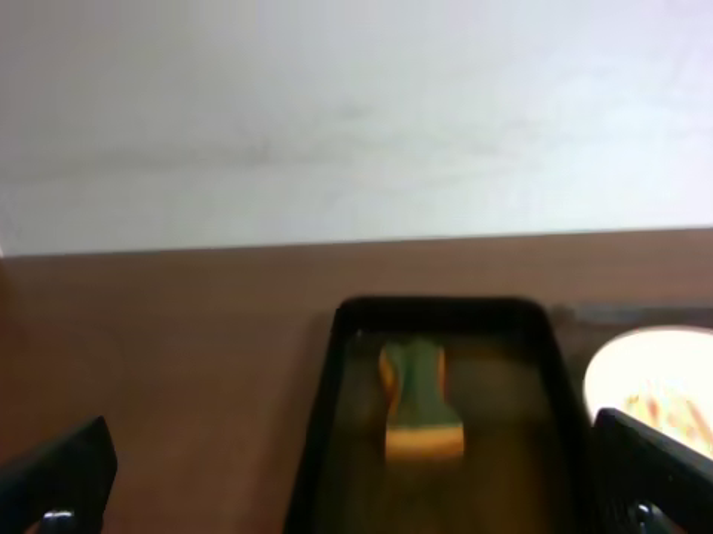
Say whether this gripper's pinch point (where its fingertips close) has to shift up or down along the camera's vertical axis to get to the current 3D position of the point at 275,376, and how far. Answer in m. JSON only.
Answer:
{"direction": "down", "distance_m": 0.065}

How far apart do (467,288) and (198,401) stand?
0.969ft

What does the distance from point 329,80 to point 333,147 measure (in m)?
0.077

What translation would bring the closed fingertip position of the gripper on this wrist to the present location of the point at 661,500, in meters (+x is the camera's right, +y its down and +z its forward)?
(0.049, 0.003, -0.021)

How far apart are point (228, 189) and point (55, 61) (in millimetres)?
239

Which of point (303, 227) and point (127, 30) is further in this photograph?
point (303, 227)

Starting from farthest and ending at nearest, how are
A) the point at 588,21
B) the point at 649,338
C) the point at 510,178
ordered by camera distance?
the point at 510,178 → the point at 588,21 → the point at 649,338

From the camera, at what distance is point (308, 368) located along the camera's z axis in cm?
44.0

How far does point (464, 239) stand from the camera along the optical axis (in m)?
0.620

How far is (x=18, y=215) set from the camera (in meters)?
0.660

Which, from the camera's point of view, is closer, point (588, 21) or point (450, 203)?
point (588, 21)

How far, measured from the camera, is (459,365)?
424 millimetres

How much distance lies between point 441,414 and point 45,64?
58.2cm

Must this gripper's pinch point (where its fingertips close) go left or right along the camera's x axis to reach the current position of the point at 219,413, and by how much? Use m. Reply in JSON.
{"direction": "left", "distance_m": 0.114}

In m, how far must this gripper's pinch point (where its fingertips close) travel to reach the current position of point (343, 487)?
0.265

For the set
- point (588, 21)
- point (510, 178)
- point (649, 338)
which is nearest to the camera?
point (649, 338)

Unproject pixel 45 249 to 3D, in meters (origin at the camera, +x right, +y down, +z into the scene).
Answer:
(-0.448, -0.024, 0.687)

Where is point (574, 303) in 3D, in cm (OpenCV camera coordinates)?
(22.0, 3.7, 48.6)

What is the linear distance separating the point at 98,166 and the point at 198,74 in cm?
18.6

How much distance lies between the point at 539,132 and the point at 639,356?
0.286 m

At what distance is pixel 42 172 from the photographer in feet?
2.048

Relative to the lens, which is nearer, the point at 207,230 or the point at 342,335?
the point at 342,335

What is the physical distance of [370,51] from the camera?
1.734 ft

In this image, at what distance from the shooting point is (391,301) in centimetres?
45.9

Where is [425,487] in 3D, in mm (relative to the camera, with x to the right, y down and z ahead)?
(47, 150, 327)

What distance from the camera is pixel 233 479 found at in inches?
13.68

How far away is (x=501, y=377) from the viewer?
40.7cm
